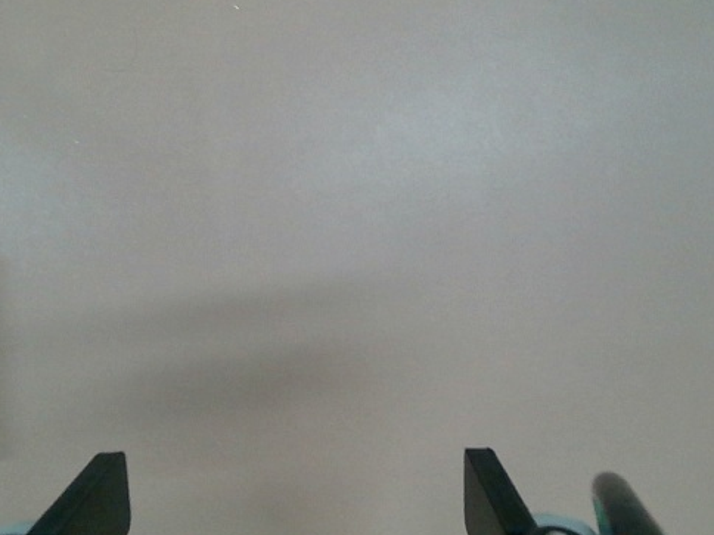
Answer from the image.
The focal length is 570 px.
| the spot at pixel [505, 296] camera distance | 25.9 in |
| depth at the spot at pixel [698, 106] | 24.8 in |
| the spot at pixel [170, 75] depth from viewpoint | 24.8 in |
